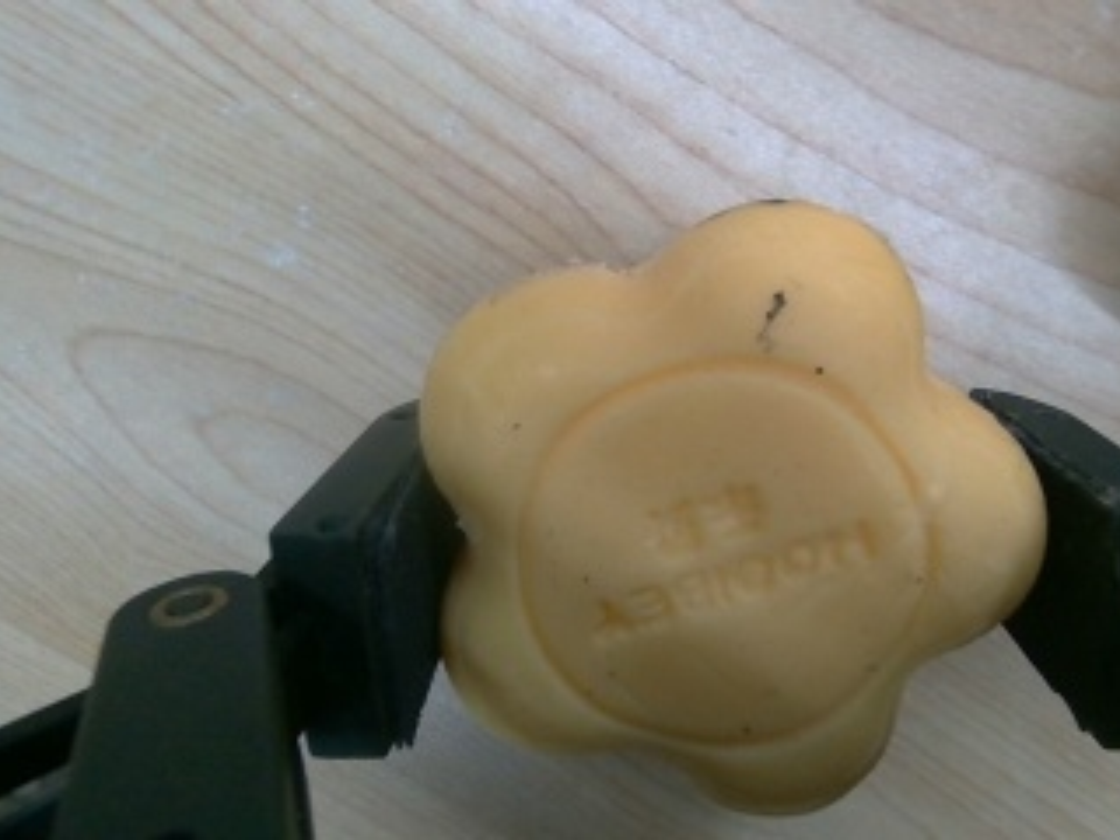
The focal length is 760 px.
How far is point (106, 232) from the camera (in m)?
0.11
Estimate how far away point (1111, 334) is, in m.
0.11
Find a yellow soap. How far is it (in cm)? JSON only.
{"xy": [743, 502], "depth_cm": 6.2}
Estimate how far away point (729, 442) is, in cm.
6.1
